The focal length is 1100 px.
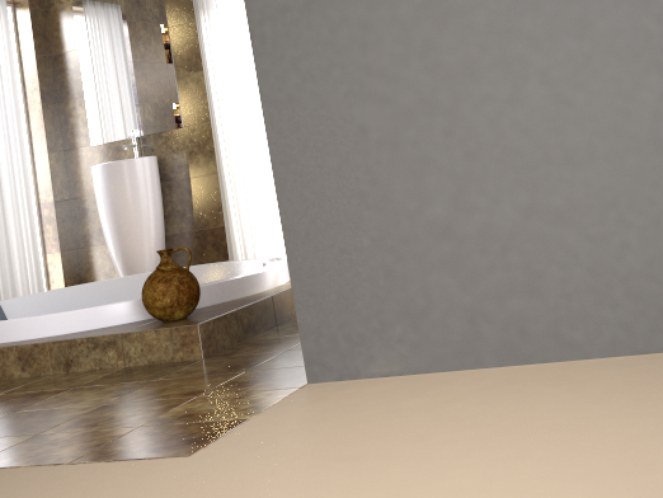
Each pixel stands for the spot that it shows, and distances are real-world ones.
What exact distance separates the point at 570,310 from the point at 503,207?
309 millimetres

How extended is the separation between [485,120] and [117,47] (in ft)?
17.2

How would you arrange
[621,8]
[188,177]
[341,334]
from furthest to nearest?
[188,177]
[341,334]
[621,8]

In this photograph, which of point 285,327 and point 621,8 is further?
point 285,327

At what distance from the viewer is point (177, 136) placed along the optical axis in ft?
25.3

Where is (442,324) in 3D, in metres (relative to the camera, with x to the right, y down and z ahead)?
(0.30, 0.19, 3.19)

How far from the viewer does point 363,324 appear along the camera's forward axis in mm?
3272

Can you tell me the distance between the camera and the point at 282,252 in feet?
24.5

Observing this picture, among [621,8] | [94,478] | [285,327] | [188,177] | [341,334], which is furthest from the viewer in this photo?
[188,177]

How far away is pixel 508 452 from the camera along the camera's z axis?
229 centimetres

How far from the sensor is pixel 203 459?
2640 mm

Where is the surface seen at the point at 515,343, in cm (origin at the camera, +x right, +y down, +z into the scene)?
(49, 24, 312)

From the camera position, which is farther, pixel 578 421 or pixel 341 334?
pixel 341 334

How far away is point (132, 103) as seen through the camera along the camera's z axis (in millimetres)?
7804

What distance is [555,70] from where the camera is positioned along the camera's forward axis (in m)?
2.99

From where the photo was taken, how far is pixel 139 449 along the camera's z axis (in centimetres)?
284

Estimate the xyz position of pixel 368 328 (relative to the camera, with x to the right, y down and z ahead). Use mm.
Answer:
(102, 213, 3266)

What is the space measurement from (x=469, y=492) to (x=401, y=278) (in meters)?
1.18

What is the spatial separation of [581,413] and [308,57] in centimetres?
128

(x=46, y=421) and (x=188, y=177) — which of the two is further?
(x=188, y=177)

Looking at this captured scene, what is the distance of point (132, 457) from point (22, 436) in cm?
64

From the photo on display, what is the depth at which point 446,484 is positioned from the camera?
2150 mm

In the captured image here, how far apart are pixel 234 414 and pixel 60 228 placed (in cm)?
518
